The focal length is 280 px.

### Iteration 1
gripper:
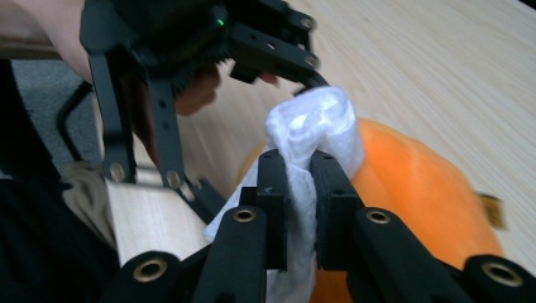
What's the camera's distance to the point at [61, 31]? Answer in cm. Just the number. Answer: 14.5
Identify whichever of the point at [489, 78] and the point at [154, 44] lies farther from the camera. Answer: point at [489, 78]

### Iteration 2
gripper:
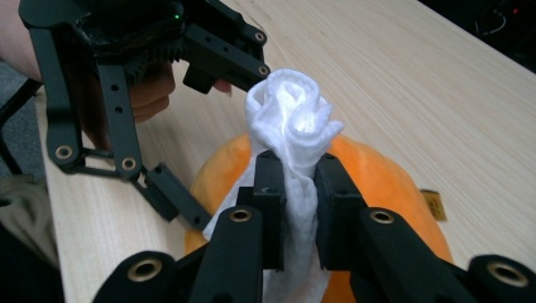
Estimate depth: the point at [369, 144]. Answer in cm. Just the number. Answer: 27.0
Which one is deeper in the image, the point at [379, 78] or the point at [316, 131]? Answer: point at [379, 78]

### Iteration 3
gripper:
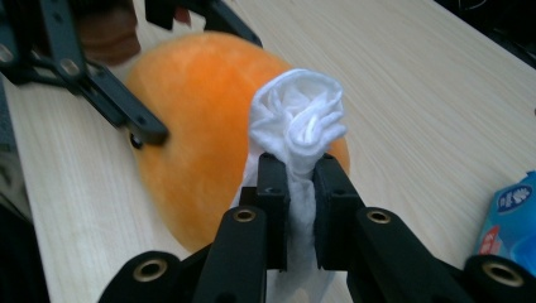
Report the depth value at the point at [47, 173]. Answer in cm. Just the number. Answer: 20.3
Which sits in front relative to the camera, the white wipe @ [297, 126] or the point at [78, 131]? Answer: white wipe @ [297, 126]
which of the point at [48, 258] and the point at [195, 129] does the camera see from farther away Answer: point at [48, 258]
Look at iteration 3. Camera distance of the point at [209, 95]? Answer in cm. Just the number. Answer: 12.3
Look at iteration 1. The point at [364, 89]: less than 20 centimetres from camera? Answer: no
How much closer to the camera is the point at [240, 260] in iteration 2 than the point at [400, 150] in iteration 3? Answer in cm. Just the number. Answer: 21.5
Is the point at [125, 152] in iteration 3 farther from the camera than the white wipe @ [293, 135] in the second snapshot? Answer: yes
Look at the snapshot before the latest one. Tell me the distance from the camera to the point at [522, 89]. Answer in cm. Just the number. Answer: 36.9
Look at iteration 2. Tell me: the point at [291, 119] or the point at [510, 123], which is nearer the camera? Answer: point at [291, 119]
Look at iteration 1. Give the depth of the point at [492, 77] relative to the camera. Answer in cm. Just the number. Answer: 31.0
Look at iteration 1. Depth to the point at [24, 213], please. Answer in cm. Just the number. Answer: 26.5
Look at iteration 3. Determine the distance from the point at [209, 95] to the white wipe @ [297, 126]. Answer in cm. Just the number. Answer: 5.1
